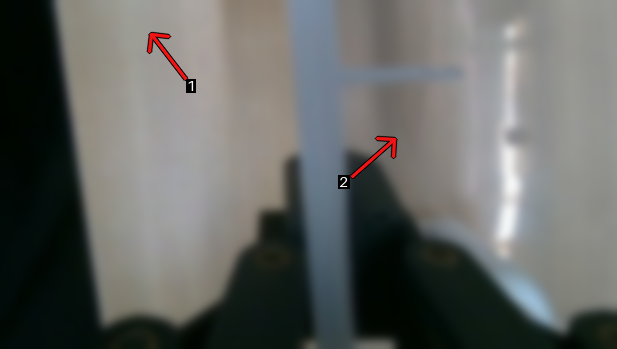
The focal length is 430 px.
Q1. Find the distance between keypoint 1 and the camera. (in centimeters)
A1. The camera sees keypoint 1 at a depth of 14.6 cm.

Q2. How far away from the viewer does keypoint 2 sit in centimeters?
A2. Keypoint 2 has a depth from the camera of 15.3 cm.

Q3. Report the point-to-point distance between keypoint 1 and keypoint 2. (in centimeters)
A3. distance from keypoint 1 to keypoint 2 is roughly 9.3 cm

